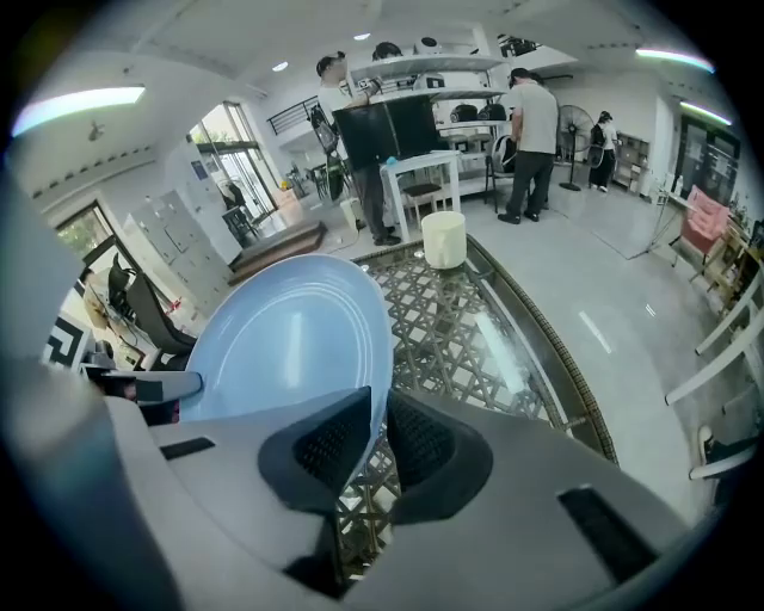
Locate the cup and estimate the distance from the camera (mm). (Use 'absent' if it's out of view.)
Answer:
(444, 240), 293 millimeters
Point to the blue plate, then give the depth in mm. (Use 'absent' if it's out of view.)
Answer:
(288, 341), 176 millimeters
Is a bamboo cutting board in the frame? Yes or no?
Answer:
No.
